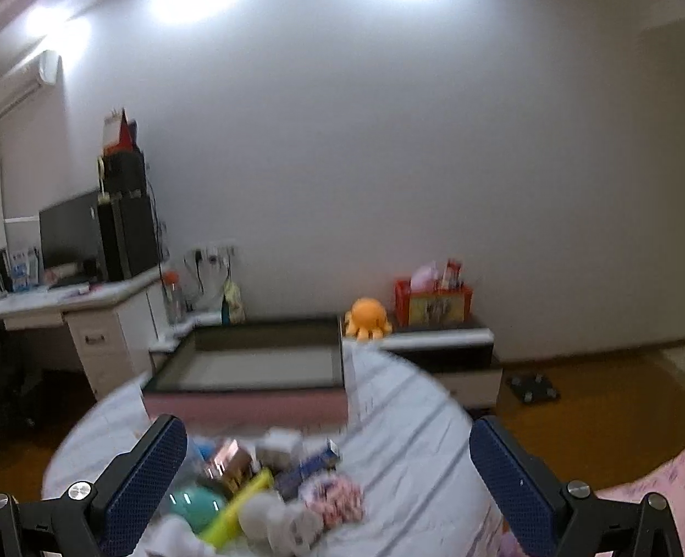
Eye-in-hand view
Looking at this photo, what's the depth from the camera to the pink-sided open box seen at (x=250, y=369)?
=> approx. 0.53m
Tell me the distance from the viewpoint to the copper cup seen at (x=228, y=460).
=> approx. 0.29m
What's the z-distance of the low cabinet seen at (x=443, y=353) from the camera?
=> approx. 1.31m
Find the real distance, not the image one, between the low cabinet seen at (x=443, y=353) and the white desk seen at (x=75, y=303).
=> approx. 1.51m
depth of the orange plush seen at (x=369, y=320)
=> approx. 1.33m
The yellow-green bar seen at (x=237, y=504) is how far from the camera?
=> approx. 0.24m
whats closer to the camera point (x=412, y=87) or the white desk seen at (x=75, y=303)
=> the white desk seen at (x=75, y=303)
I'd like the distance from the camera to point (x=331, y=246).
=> approx. 1.56m
